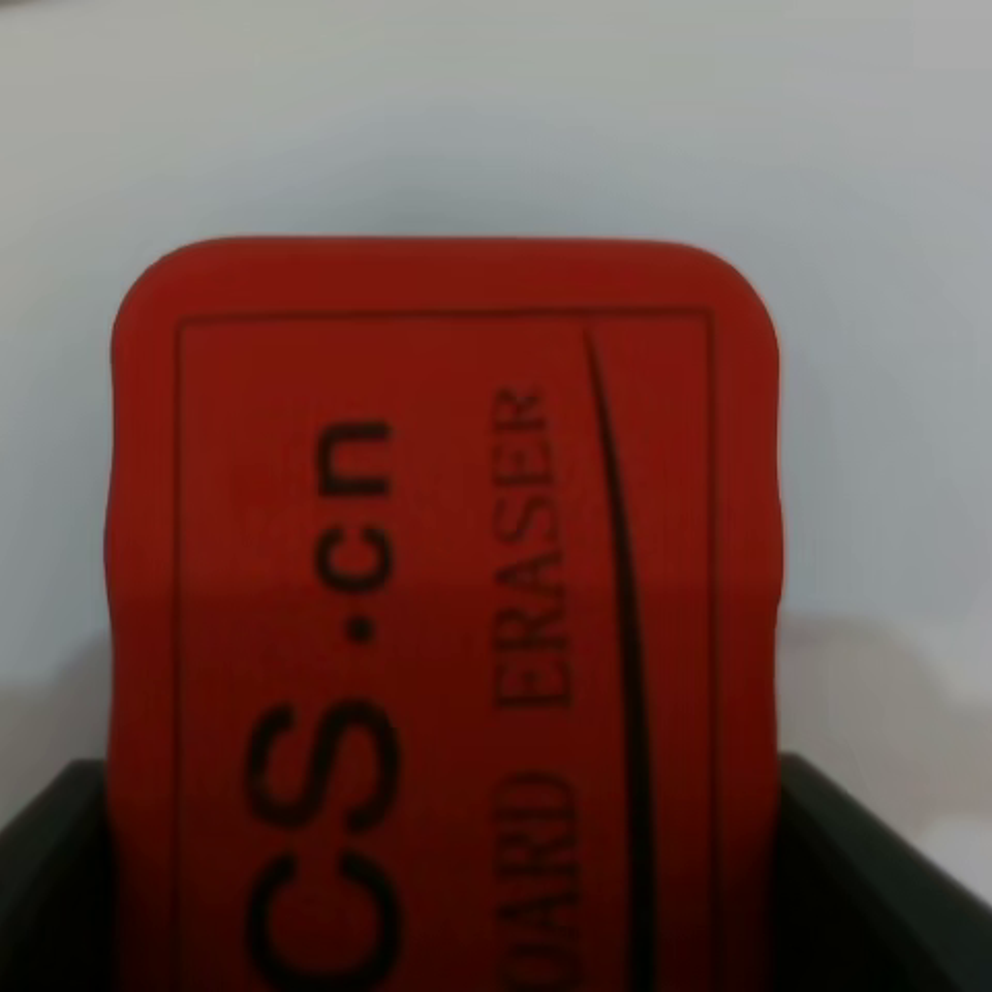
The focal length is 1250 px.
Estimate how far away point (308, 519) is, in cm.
9.2
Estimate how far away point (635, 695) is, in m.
0.093
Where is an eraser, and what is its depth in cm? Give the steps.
Location: (449, 598)
Opposite edges: (110, 615), (776, 615)
Size in the image = 776 − 110 = 666 px
Physical size ≈ 4.9 cm
Depth = focal length × physical size ÷ size in the image = 1250 × 4.9 ÷ 666 = 9.2 cm
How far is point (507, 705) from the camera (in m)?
0.093
